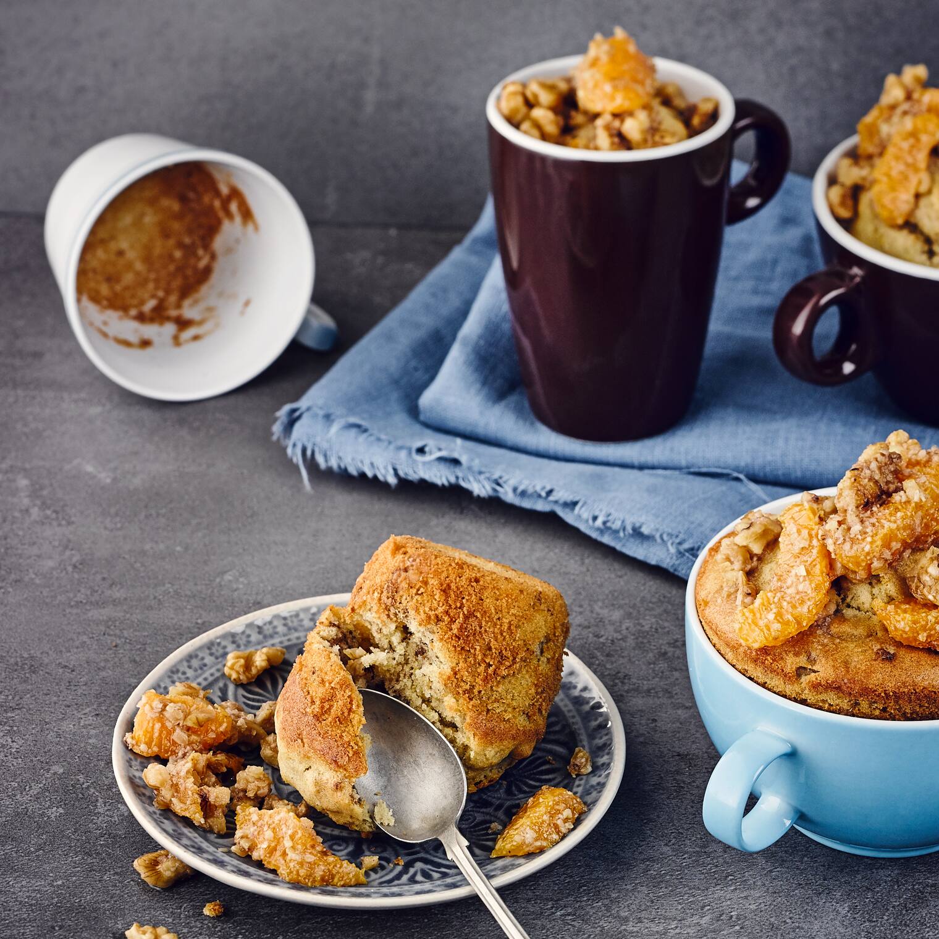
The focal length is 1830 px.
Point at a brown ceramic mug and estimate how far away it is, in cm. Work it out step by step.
Pixel: (621, 258)
Opposite edges: (568, 433), (678, 64)
Apparent size = √((678 − 568)² + (433 − 64)²) = 385 px
Physical size ≈ 13.5 cm
Distance from the camera = focal length × physical size / apparent size = 1830 × 13.5 / 385 = 64.2 cm
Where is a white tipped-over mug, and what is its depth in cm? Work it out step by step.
Pixel: (234, 285)
Opposite edges: (68, 170), (327, 345)
Apparent size = √((327 − 68)² + (345 − 170)²) = 313 px
Physical size ≈ 12.4 cm
Distance from the camera = focal length × physical size / apparent size = 1830 × 12.4 / 313 = 72.5 cm
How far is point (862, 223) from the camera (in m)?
0.647
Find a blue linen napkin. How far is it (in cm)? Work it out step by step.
Pixel: (603, 490)
Opposite edges: (279, 415), (936, 433)
Apparent size = √((936 − 279)² + (433 − 415)²) = 657 px
Physical size ≈ 24.4 cm
Distance from the camera = focal length × physical size / apparent size = 1830 × 24.4 / 657 = 68.0 cm
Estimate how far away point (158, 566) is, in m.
0.623
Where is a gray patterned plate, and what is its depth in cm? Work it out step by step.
Pixel: (420, 860)
Opposite edges: (112, 747), (611, 800)
Apparent size = √((611 − 112)² + (800 − 747)²) = 502 px
Physical size ≈ 14.1 cm
Distance from the camera = focal length × physical size / apparent size = 1830 × 14.1 / 502 = 51.4 cm
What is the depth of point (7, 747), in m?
0.546
